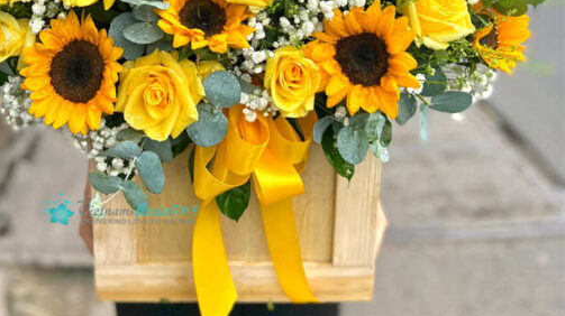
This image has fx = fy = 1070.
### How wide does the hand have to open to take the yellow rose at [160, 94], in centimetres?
8.4 cm

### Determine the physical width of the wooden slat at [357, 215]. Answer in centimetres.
4.6 cm

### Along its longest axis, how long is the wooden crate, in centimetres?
32.1 cm

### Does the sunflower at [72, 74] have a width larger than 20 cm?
no

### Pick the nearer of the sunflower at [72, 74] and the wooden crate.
the sunflower

